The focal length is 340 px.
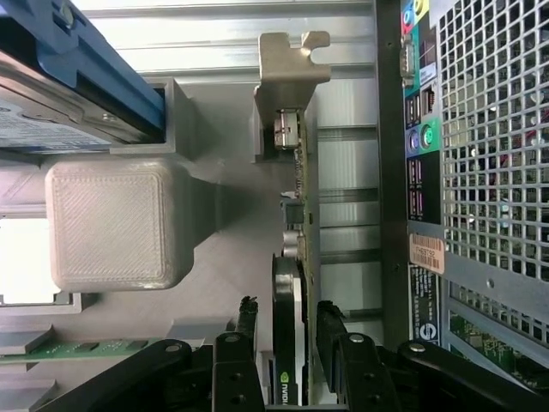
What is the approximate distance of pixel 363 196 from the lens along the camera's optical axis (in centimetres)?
22.0

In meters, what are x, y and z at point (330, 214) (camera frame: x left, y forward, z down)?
(-0.037, 0.220, 0.003)

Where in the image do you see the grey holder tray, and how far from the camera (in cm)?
(232, 257), 21.3 cm

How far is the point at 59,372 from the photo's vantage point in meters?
0.211

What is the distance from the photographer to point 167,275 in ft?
0.237

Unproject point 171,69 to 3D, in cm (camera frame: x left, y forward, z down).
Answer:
(6.5, 21.3, -9.0)

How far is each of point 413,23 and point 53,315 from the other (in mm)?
273

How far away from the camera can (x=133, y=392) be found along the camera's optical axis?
0.267ft

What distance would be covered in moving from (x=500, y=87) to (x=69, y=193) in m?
0.142

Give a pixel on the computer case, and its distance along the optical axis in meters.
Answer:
(489,130), 0.129 meters

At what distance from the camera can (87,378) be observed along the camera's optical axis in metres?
0.212

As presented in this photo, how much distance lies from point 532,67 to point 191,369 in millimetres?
141

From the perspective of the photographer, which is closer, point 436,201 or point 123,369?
point 123,369

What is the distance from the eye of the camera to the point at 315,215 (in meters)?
0.216

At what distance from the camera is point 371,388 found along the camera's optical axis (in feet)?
0.257

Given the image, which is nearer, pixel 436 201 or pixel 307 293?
pixel 307 293

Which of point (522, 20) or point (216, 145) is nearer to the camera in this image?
point (522, 20)

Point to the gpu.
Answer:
(301, 198)

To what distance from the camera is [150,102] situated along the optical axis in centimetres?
15.3

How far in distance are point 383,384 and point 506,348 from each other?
0.590 ft
